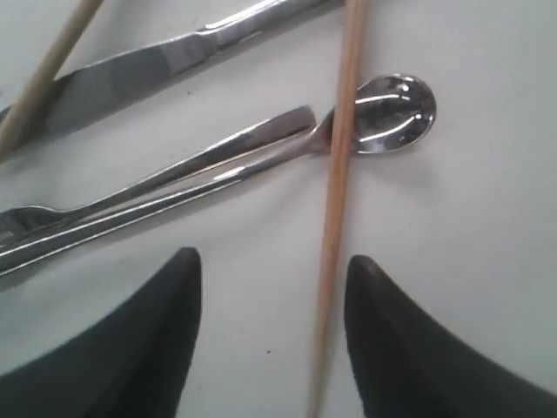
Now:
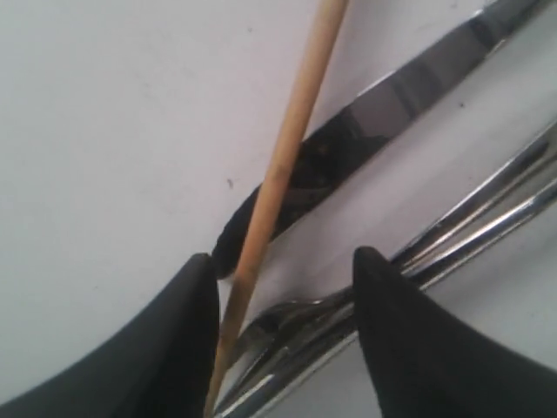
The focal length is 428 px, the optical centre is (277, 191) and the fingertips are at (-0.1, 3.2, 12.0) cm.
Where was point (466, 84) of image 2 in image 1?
[194, 77]
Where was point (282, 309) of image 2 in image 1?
[26, 210]
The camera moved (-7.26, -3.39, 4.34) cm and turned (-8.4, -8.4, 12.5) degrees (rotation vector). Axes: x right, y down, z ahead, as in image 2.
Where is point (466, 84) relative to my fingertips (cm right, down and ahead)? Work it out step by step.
Match in image 1: (194, 77)
Lens distortion: small
Without the rotation = (194, 77) rotated by (8.4, 8.4, -12.5) degrees = (225, 25)
Shift in x = 225 - 466 = -241 px
Pixels from centre = 225 - 277 = -52 px
Depth = (focal length * move right - pixels from centre * move ahead) / shift = (428 * (-7.26) - (-52) * 4.34) / (-241) = (-3107.28 - (-225.68)) / (-241) = -2881.6 / (-241) = 12.0 cm
Right of the camera = (x - centre x) * depth / focal length = (466 - 277) * 12.0 / 428 = 5.3 cm
Down from the camera = (y - centre y) * depth / focal length = (84 - 191) * 12.0 / 428 = -3.0 cm
Offset = (right, down, depth) - fingertips = (5.3, -3.0, 12.0) - (-0.1, 3.2, 12.0) = (5.4, -6.2, 0.0) cm
Is that point where the fingertips would close? no
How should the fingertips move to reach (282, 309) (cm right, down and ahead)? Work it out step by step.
Match in image 1: (26, 210)
Lens distortion: small
Without the rotation = (26, 210) rotated by (8.4, 8.4, -12.5) degrees = (107, 192)
Shift in x = 107 - 282 = -175 px
Pixels from centre = 107 - 277 = -170 px
Depth = (focal length * move right - pixels from centre * move ahead) / shift = (428 * (-7.26) - (-170) * 4.34) / (-175) = (-3107.28 - (-737.8)) / (-175) = -2369.48 / (-175) = 13.5 cm
Right of the camera = (x - centre x) * depth / focal length = (282 - 277) * 13.5 / 428 = 0.2 cm
Down from the camera = (y - centre y) * depth / focal length = (309 - 191) * 13.5 / 428 = 3.7 cm
Offset = (right, down, depth) - fingertips = (0.2, 3.7, 13.5) - (-0.1, 3.2, 12.0) = (0.3, 0.5, 1.5) cm
Is that point where the fingertips would close? maybe
